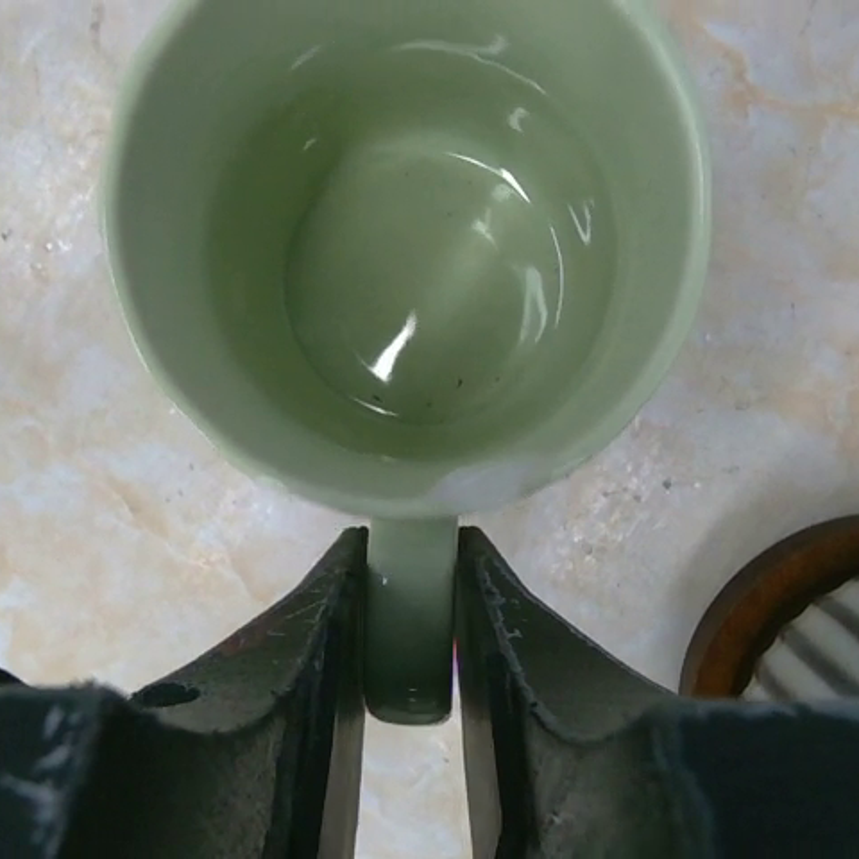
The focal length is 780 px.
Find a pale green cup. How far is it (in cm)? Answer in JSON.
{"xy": [405, 219], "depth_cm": 14.6}
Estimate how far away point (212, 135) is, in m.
0.120
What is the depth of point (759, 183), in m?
0.202
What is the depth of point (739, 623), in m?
0.205
